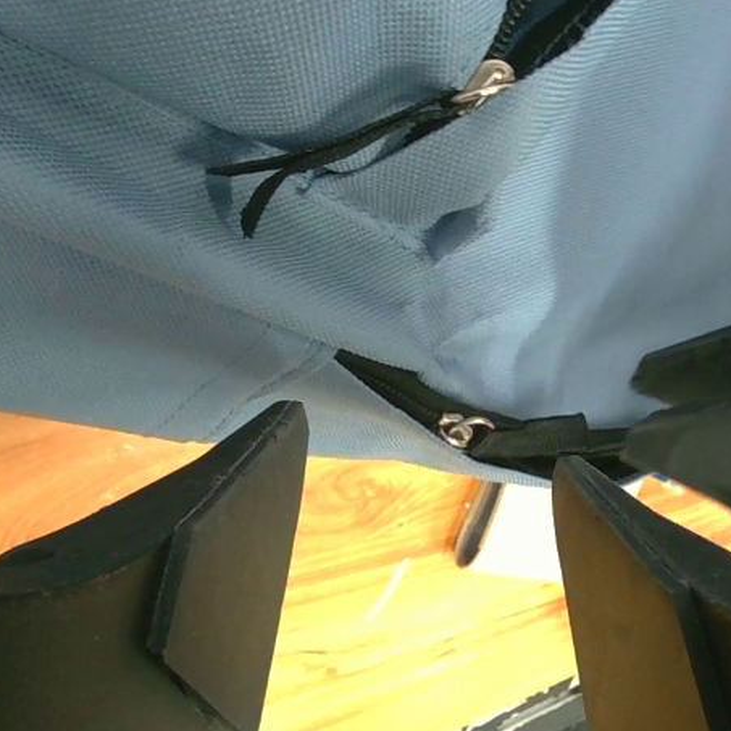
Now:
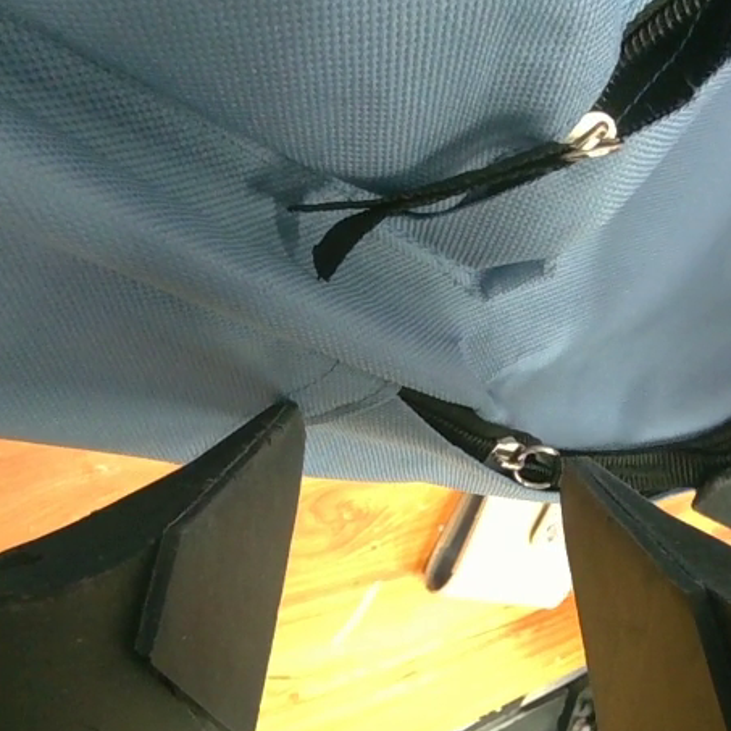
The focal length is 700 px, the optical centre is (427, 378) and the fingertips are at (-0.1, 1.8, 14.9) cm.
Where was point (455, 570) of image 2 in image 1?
[481, 546]
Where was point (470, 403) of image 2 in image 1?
[412, 366]
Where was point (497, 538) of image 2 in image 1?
[522, 515]
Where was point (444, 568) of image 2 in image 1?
[472, 544]
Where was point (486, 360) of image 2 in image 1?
[435, 324]
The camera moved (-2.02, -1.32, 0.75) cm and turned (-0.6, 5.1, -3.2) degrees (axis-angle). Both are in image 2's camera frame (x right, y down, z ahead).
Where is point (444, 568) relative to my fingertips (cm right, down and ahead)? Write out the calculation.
In image 1: (472, 544)
Lens distortion: small
With the camera's turn undone = (472, 544) rotated by (0.6, -5.1, 3.2) degrees = (401, 537)
Parallax in x = 401 - 444 = -43 px
Pixels from centre = 401 - 427 = -26 px
Depth = (focal length · move right - pixels from centre · move ahead) / parallax = (700 · (-2.02) - (-26) · 0.75) / (-43) = (-1414 - (-19.5)) / (-43) = -1394.5 / (-43) = 32.4 cm
Right of the camera = (x - centre x) · depth / focal length = (444 - 427) · 32.4 / 700 = 0.8 cm
Down from the camera = (y - centre y) · depth / focal length = (568 - 378) · 32.4 / 700 = 8.8 cm
Offset = (right, down, depth) - fingertips = (0.8, 8.8, 32.4) - (-0.1, 1.8, 14.9) = (0.9, 7.0, 17.5) cm
If I closed now, would that point be between the fingertips? no
